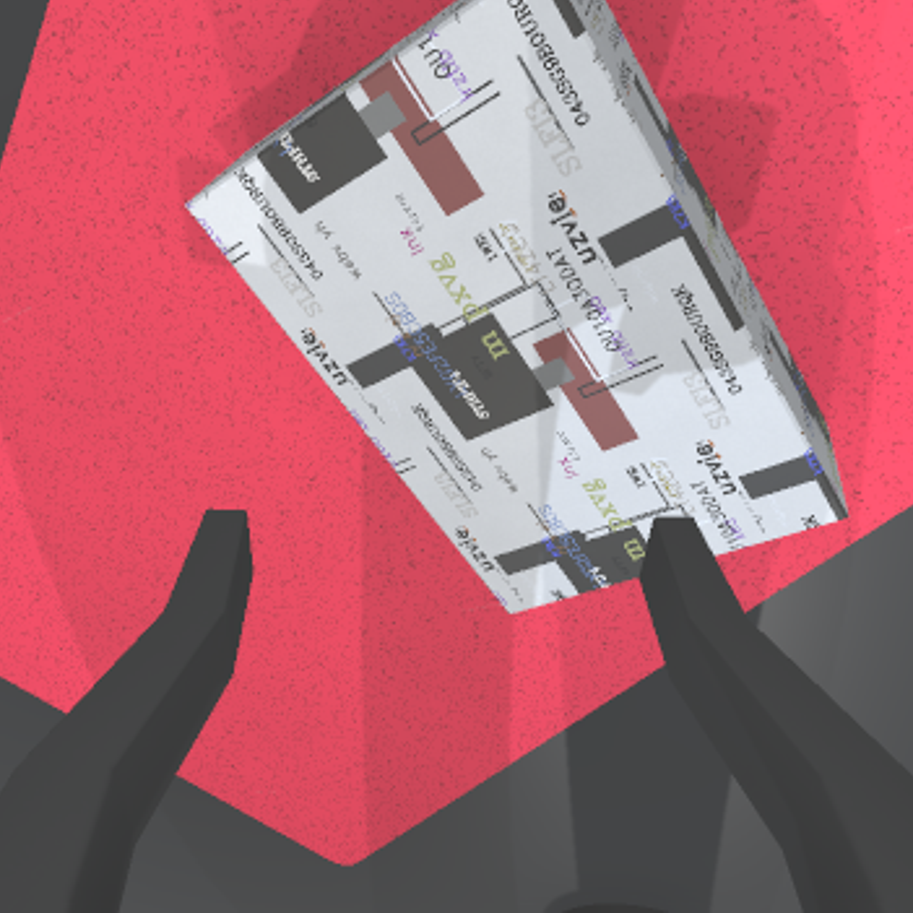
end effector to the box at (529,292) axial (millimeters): 49
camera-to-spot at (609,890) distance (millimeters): 374
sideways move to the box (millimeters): right by 18
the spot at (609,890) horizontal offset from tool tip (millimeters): right by 78
